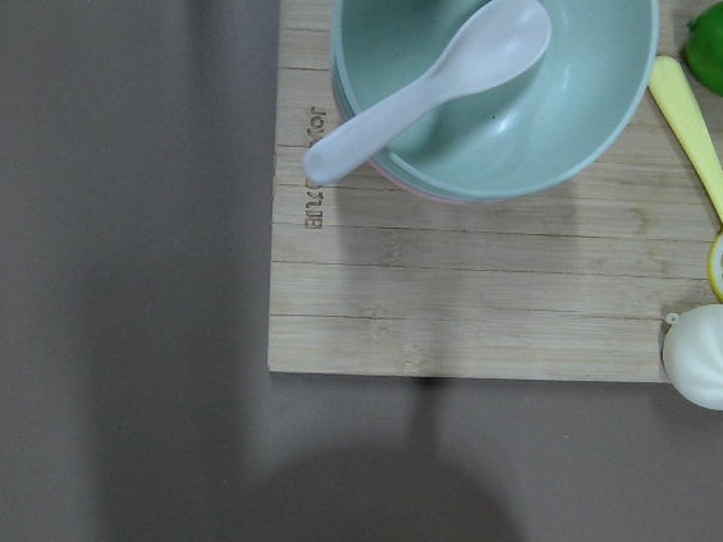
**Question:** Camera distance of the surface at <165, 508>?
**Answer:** 0.35 metres from the camera.

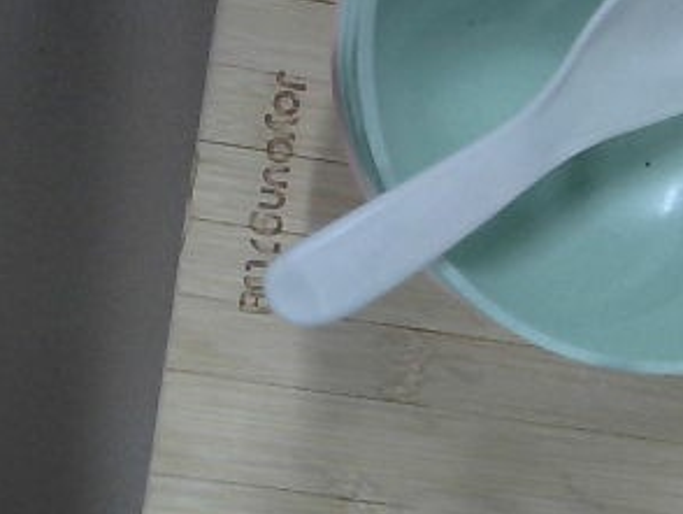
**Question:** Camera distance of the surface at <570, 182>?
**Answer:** 0.27 metres from the camera.

